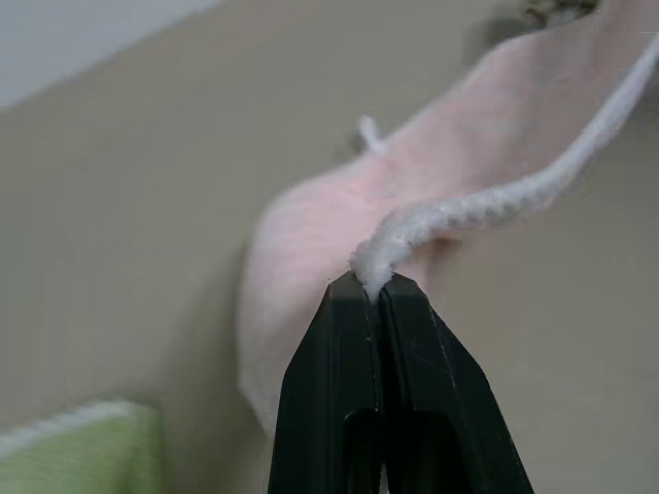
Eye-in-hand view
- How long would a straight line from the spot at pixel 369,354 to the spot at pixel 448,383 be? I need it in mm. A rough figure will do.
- 13 mm
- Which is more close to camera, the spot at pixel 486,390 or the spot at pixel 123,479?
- The spot at pixel 486,390
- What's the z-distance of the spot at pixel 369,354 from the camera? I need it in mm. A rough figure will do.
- 66 mm
